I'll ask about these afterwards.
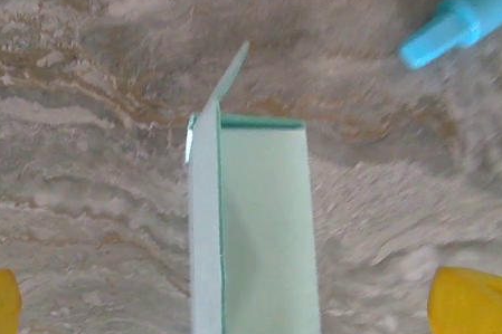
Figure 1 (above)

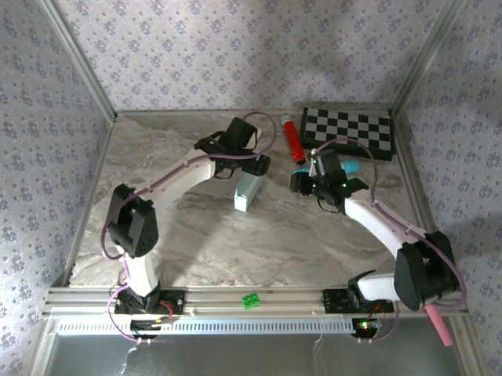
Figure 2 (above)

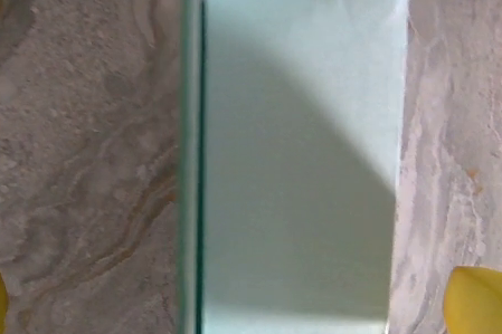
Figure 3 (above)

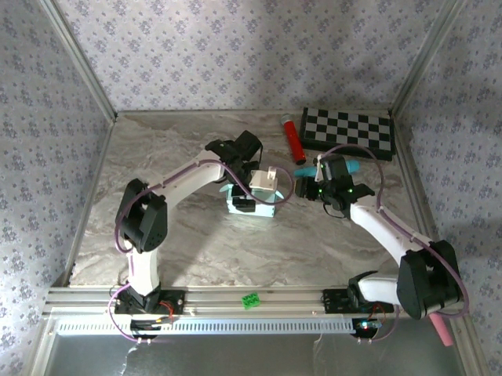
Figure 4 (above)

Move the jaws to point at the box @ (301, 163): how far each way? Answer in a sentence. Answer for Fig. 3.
To center the box @ (301, 163) on the tool axis, the gripper moves 1.5 centimetres to the right and 2.9 centimetres up.
